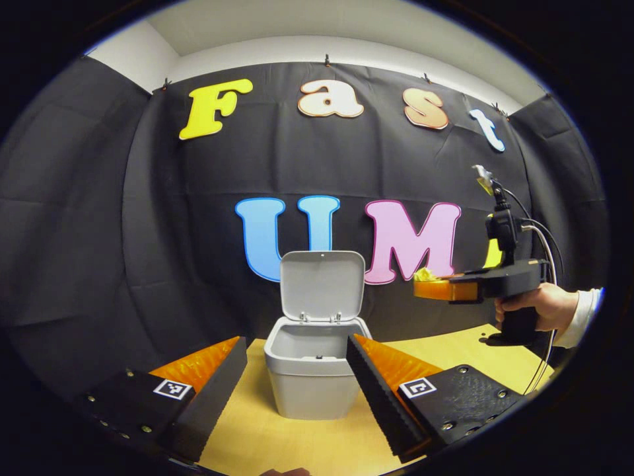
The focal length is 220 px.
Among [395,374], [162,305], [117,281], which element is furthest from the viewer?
[162,305]

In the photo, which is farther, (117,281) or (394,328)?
(394,328)

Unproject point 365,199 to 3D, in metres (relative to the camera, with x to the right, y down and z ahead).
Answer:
(0.161, -0.141, 0.674)

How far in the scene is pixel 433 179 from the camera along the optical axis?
25.64 inches

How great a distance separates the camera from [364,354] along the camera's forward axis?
114 mm

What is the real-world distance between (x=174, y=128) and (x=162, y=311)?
0.849m

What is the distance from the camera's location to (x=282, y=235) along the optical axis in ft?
2.238

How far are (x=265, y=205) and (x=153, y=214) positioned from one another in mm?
443

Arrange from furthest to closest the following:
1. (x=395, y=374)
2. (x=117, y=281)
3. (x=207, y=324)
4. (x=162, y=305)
(x=207, y=324)
(x=162, y=305)
(x=117, y=281)
(x=395, y=374)

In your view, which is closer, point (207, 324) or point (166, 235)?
point (166, 235)

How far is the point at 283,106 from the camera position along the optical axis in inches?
24.98

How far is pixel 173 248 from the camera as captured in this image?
665 mm

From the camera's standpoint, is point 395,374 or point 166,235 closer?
point 395,374

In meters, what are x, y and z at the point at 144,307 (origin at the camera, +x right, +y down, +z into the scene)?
(-0.653, 0.305, 0.566)

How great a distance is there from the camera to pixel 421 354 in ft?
2.085

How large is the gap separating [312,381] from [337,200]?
1.896 ft

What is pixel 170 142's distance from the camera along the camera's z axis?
2.005 feet

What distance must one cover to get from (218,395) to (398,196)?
723 mm

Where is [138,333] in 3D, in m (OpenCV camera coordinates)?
(-0.681, 0.425, 0.516)

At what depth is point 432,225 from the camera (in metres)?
0.662

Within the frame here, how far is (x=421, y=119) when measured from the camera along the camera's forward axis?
25.05 inches

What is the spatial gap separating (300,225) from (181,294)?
57.1 cm

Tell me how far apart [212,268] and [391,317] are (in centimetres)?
71.1
